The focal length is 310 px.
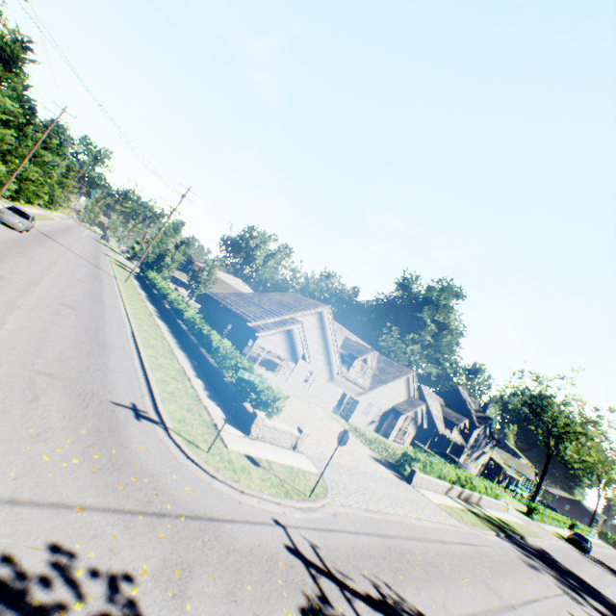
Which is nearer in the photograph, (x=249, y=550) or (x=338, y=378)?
(x=249, y=550)

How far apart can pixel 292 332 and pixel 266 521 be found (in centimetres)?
1550

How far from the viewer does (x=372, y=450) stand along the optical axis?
22344mm

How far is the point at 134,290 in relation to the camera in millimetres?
29844

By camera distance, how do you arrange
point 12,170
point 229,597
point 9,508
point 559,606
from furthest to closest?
point 12,170 → point 559,606 → point 229,597 → point 9,508

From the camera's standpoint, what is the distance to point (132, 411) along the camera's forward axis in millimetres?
8672

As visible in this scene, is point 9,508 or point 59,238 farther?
point 59,238

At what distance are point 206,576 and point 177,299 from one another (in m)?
25.0

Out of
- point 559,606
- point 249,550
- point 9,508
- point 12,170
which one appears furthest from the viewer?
point 12,170

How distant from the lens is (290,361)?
2447 cm

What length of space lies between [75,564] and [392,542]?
9.44m

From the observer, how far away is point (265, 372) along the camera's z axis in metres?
22.0

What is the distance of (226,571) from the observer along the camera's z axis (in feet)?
17.6

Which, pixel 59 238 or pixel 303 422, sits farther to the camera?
pixel 59 238

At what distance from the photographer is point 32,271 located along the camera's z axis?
1614 cm

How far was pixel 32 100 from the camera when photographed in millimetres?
26000

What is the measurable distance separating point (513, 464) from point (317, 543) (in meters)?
80.2

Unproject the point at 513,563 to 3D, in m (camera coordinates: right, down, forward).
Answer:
(10.52, 13.09, 15.77)

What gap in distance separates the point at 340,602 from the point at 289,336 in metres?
16.8

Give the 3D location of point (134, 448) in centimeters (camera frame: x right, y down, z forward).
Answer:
(-402, 324, 713)

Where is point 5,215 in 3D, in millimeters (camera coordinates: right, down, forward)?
(-23081, -7082, 23484)

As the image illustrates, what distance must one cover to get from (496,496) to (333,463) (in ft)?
85.4

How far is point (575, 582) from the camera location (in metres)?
19.6
